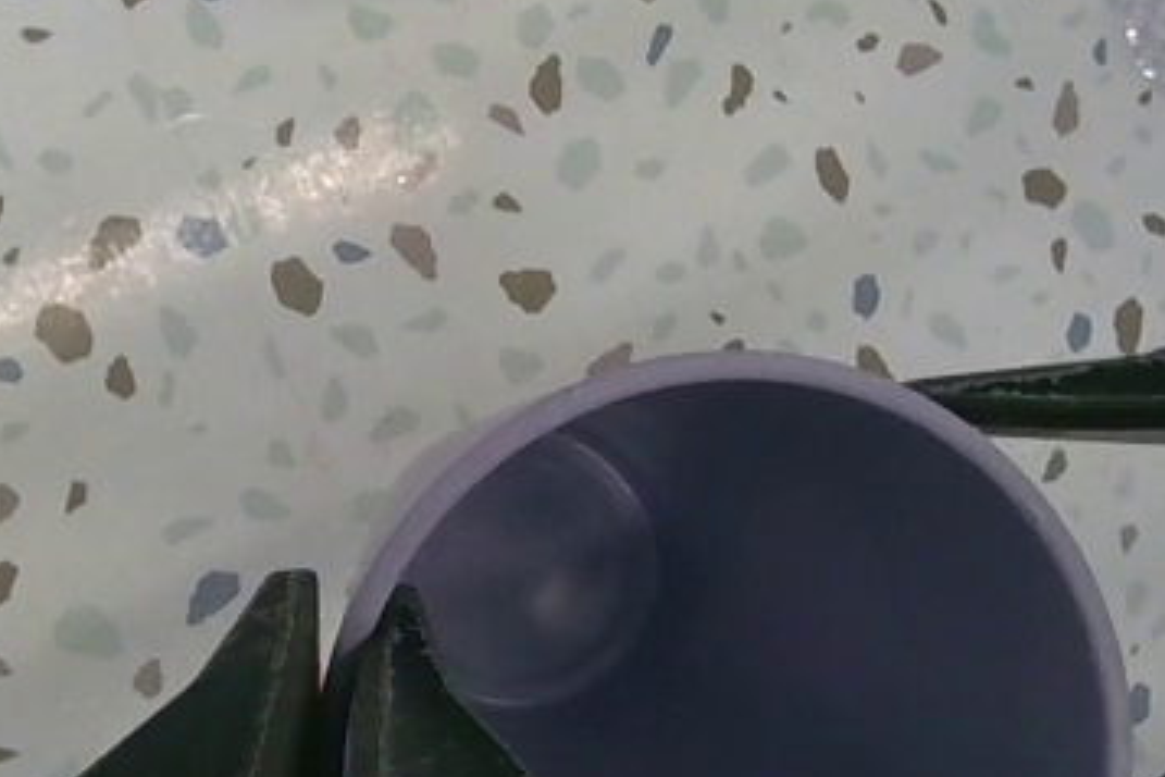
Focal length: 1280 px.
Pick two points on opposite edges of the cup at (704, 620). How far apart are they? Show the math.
Real size ≈ 8.1 cm
Opposite edges: (352, 607), (1115, 637)
Size in pixels = √((1115 − 352)² + (637 − 607)²) = 764 px
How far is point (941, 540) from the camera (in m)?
0.148
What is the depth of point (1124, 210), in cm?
50.3
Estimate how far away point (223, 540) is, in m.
0.380
